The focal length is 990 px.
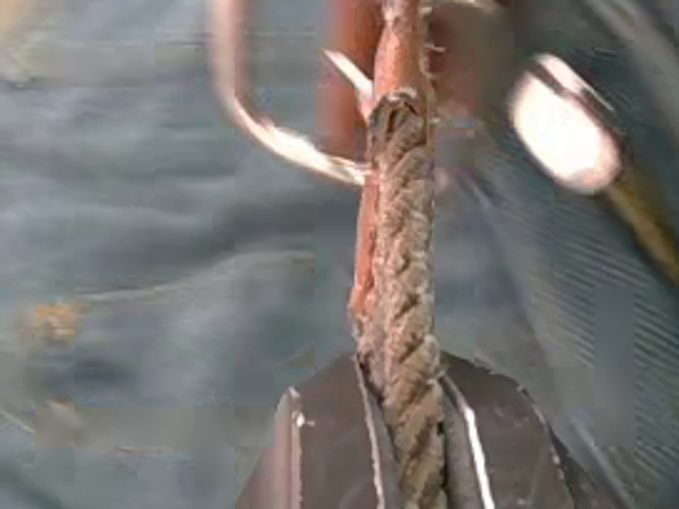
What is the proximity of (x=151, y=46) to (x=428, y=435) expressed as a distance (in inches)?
8.84

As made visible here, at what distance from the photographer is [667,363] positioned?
130 mm

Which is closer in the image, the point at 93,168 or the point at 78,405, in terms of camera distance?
the point at 78,405

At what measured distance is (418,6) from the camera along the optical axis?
112mm

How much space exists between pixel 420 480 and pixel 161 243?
0.16 meters

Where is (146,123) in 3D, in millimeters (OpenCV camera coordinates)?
(-51, -34, 257)

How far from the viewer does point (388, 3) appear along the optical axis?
113 millimetres

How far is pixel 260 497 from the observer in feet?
0.23

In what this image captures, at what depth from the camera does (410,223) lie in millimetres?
89

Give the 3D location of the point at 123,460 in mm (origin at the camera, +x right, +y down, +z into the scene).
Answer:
(-42, 40, 188)

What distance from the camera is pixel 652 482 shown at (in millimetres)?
124

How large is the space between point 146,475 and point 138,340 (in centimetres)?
3.4

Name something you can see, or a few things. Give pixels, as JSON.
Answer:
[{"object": "buckle", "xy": [320, 56]}]

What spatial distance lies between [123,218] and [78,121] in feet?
0.17

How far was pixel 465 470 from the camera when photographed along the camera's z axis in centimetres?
7.1

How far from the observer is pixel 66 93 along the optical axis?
284mm
